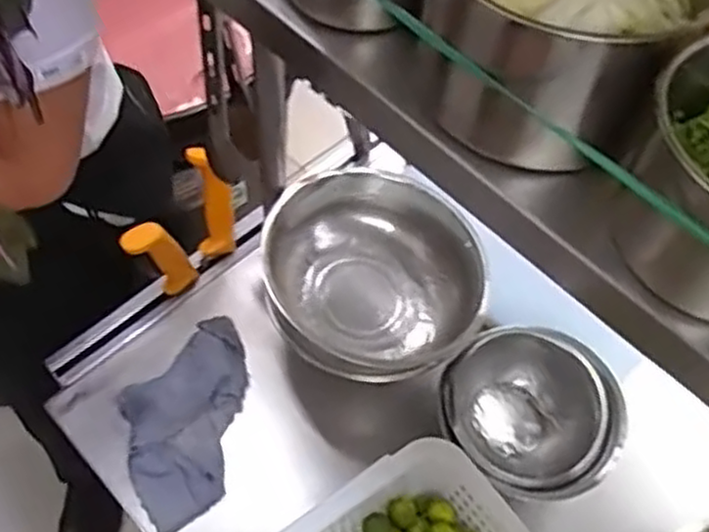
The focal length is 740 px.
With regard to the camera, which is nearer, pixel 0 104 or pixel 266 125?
pixel 0 104

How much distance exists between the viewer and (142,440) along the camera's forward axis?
2.364 ft

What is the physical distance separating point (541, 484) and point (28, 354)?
42.41 inches

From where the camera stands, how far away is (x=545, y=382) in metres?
0.737

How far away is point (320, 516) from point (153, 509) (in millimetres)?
183

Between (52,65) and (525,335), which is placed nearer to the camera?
(52,65)

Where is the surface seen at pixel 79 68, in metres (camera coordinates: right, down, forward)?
(-0.207, -0.148, 0.555)

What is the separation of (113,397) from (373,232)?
0.322m

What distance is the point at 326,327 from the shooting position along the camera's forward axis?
743mm

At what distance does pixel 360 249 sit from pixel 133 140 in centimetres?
27.8

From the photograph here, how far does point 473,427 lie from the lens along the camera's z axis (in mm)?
747

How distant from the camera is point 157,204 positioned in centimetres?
92.4

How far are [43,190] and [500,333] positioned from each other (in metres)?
0.436

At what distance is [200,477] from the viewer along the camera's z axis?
2.324ft

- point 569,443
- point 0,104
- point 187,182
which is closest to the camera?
point 0,104

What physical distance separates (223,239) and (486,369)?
0.326 meters

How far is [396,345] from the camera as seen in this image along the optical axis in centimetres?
74.8

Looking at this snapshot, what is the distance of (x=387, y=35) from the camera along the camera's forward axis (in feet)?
1.533

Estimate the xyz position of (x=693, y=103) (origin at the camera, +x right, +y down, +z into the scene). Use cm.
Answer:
(17.2, -8.3, 37.9)

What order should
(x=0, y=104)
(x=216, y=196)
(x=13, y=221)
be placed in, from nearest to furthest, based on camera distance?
(x=13, y=221), (x=0, y=104), (x=216, y=196)

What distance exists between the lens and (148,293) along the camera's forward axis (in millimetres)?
829

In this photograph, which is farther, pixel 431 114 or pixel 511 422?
pixel 511 422

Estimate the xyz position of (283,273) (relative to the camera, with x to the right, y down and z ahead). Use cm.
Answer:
(-7.1, 0.7, 73.7)
